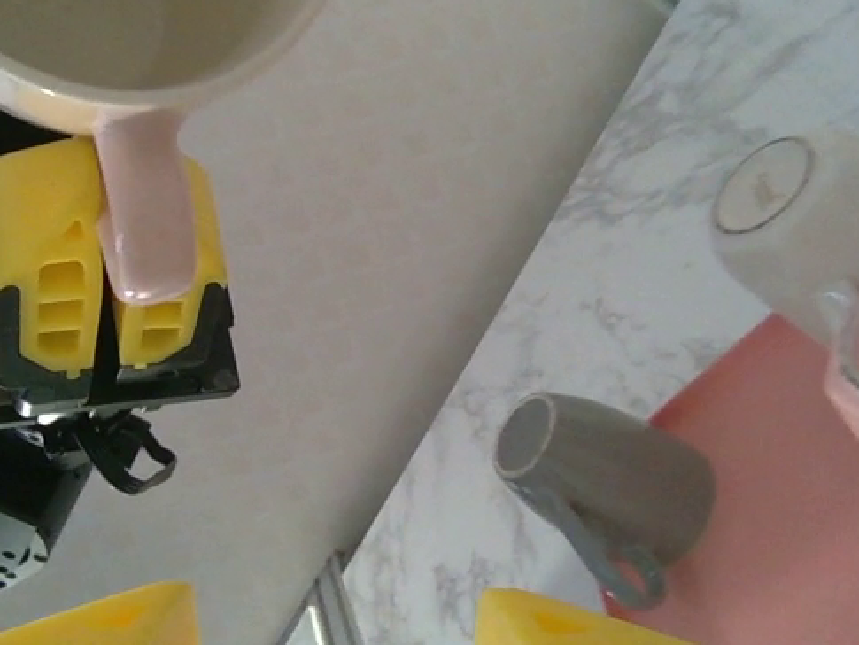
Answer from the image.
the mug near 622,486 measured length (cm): 11.7
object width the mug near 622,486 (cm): 7.8
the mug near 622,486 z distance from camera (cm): 36.8
